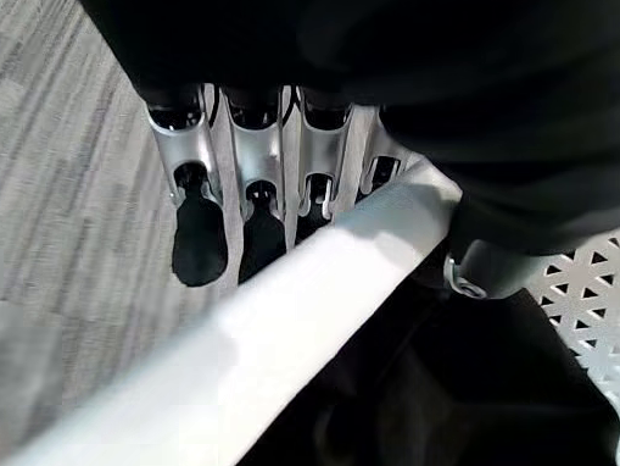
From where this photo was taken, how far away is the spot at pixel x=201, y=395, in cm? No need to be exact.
7 centimeters
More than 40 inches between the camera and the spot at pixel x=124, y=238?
no
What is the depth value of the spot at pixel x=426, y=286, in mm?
130 millimeters
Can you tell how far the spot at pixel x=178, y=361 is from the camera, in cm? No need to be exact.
7 centimeters
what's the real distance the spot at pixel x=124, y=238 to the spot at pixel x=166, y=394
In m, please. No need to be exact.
0.76 meters
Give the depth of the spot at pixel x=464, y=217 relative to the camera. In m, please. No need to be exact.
0.09 meters
